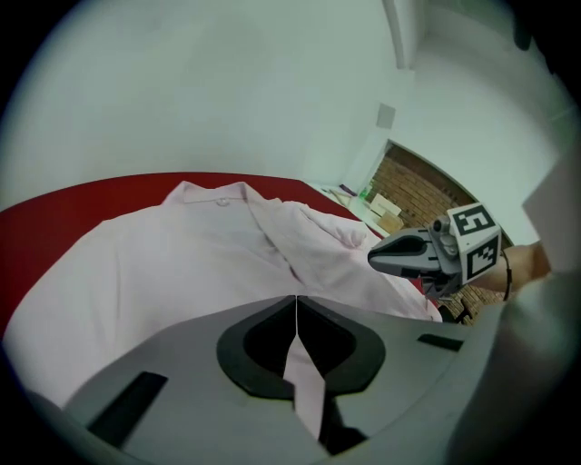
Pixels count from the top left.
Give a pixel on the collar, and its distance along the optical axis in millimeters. 218,196, 270 mm
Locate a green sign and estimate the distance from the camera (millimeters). This photo doesn't show any green sign.
